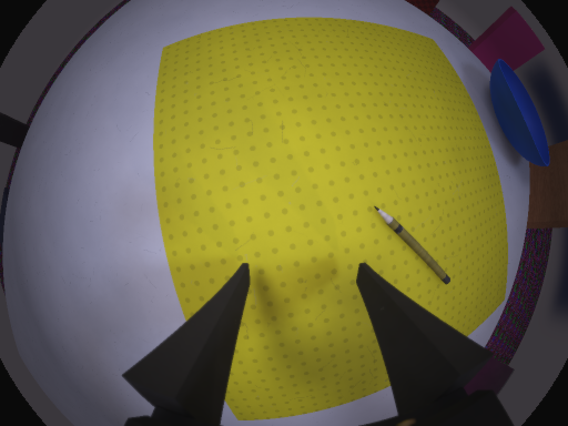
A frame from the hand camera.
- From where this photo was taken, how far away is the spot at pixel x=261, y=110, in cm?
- Close to 13.7 cm.
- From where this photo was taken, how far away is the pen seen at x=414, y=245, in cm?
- Close to 12.8 cm.
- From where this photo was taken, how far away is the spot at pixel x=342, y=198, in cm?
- Close to 13.5 cm.
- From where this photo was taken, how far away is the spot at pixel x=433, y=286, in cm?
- Close to 13.3 cm.
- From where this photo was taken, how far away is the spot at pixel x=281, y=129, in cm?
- Close to 13.6 cm.
